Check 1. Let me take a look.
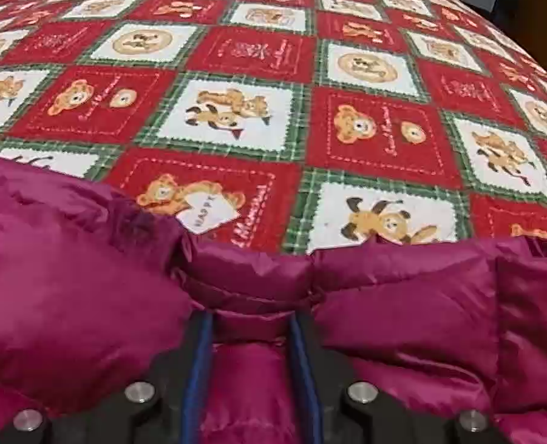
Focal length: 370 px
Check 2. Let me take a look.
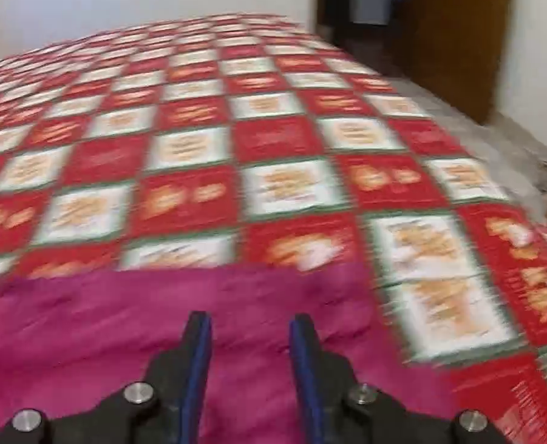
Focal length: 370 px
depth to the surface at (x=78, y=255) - 0.269 m.
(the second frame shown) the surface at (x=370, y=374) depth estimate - 0.181 m.
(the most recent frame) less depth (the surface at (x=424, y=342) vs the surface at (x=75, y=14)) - The surface at (x=424, y=342).
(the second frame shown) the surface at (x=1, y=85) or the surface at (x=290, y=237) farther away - The surface at (x=1, y=85).
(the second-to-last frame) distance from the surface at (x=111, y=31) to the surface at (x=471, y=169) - 0.324 m.
